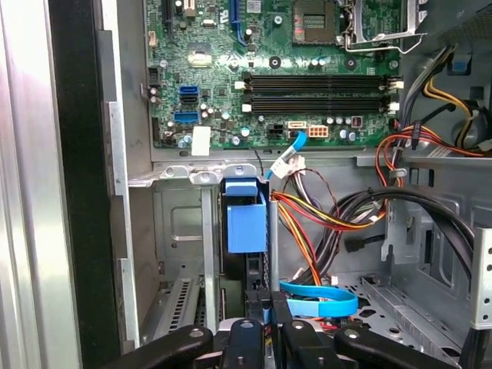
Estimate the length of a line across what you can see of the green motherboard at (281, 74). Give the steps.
Actual size ~ 24.7 cm
Endpoints: (148, 74), (397, 74)
Size in the image = 397 - 148 = 249 px
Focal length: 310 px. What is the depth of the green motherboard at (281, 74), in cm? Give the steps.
Depth = focal length * actual size / size in the image = 310 * 24.7 / 249 = 30.8 cm
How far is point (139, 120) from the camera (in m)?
0.27
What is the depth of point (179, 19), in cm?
28.4
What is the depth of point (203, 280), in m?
0.32
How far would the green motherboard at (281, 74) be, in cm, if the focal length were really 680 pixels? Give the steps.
Depth = focal length * actual size / size in the image = 680 * 24.7 / 249 = 67.5 cm
